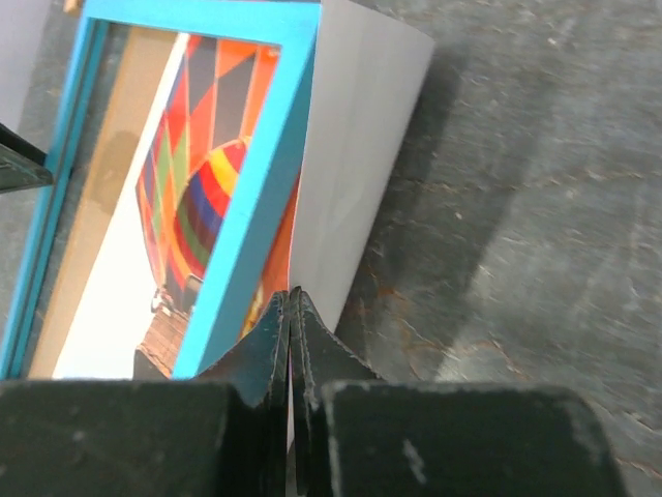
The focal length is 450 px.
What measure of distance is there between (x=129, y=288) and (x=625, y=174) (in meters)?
0.313

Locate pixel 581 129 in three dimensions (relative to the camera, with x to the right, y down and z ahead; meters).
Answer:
(0.086, -0.041, 0.160)

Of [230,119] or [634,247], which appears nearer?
[634,247]

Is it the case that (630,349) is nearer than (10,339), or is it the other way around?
(630,349)

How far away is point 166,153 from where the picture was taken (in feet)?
1.045

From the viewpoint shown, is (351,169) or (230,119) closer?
(351,169)

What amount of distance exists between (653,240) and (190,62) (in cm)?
29.0

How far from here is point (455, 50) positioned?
0.192 m

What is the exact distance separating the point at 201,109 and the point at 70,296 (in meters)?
0.235

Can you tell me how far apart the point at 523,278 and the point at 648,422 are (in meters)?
0.055

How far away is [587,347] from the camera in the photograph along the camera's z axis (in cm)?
15.2

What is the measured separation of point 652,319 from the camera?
142mm

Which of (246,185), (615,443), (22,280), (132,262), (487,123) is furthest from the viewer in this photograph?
(22,280)

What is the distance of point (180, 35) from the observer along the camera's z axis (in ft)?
1.064

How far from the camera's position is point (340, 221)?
0.572 feet

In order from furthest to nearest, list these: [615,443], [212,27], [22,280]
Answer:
[22,280], [212,27], [615,443]

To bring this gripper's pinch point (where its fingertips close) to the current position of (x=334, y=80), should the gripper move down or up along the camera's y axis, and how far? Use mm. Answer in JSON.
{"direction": "up", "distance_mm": 74}

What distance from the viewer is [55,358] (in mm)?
409

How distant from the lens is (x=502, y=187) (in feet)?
0.572

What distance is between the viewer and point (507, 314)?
0.168m

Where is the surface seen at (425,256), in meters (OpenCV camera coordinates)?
(0.039, 0.003, 0.190)

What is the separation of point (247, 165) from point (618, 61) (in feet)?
0.516

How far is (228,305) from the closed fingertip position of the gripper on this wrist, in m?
0.095

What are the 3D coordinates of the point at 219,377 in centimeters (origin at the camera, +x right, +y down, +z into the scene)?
(-2.0, 2.3, 7.8)

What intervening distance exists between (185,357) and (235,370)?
0.182 metres

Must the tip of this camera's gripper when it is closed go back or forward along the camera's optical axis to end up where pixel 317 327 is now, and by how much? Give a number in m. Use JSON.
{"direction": "back", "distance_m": 0.041}

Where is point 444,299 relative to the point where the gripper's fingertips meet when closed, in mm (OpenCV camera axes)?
(59, 3, 34)
